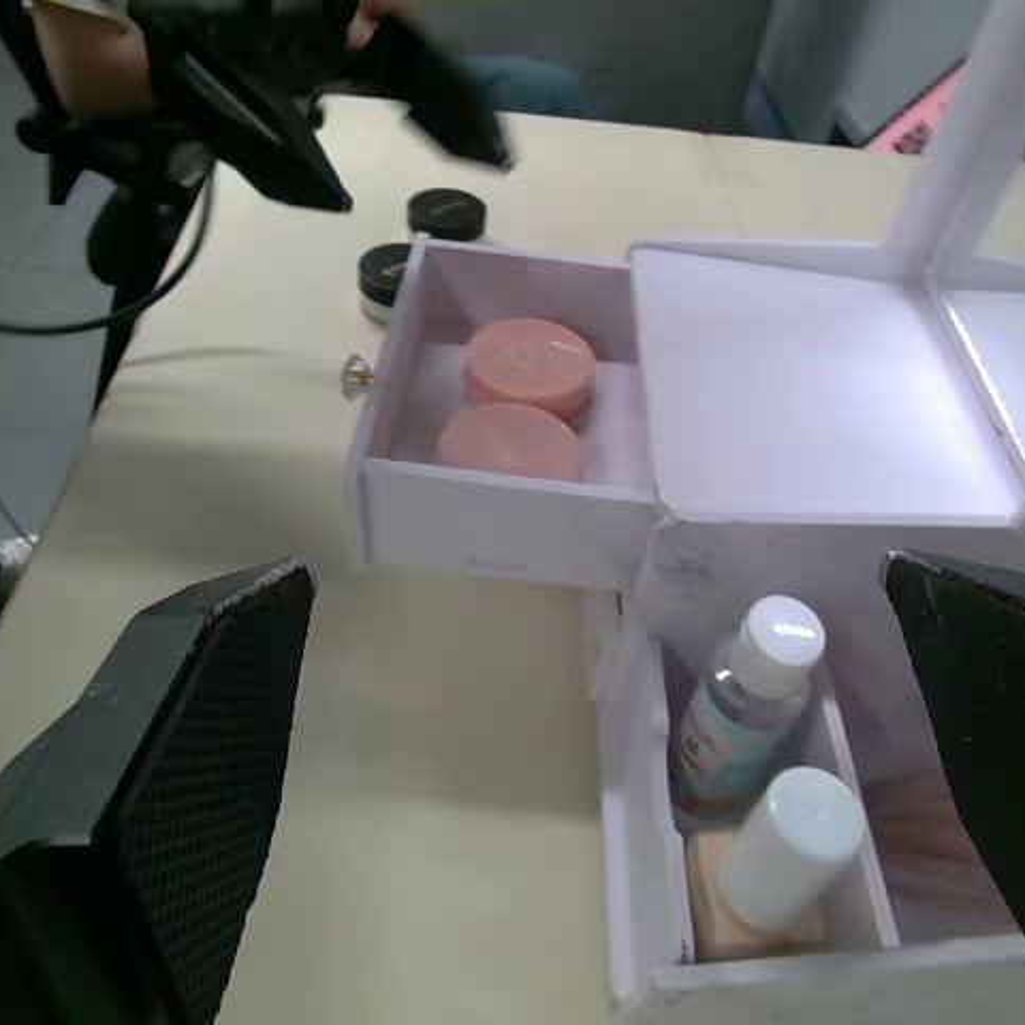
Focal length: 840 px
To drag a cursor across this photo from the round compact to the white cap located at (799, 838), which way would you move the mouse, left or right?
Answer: right
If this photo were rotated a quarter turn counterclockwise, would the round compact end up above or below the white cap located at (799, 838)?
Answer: below
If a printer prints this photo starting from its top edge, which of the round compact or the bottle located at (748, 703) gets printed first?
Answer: the round compact
